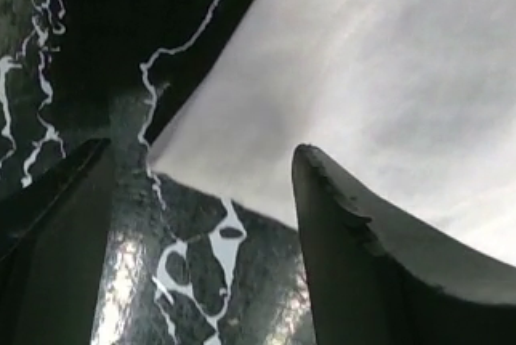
Q1. If the gripper were to line up with the white cloth @ <487, 24>, would it shift left or right?
A1. Should be right.

Q2. In the approach direction, what's the distance between the fingertips and the white cloth @ <487, 24>? Roughly is fine.
A2. I'd say 1 inch.

